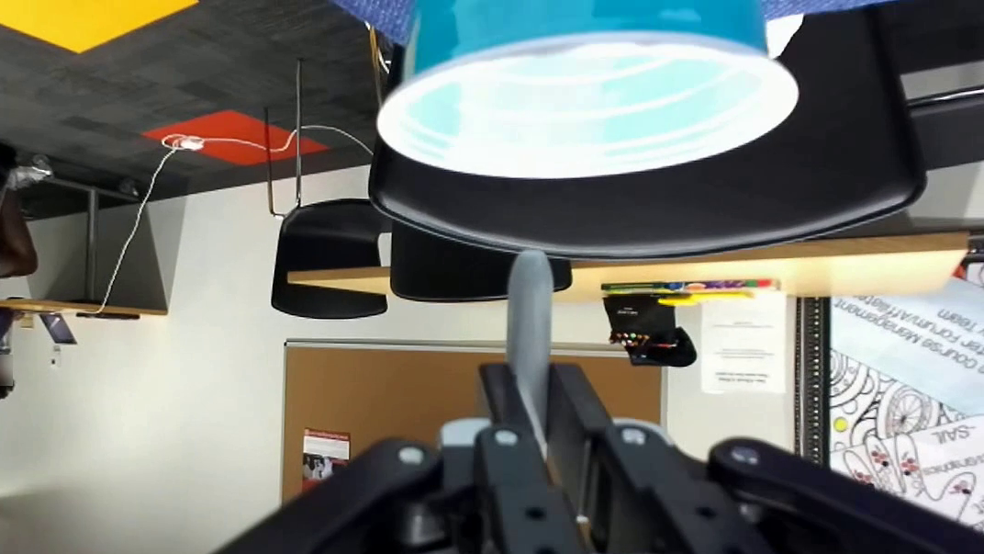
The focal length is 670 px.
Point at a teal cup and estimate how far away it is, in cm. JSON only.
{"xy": [496, 116], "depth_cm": 18.2}
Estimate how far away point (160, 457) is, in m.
3.605
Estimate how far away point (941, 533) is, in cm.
9.9
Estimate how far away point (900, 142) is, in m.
0.561
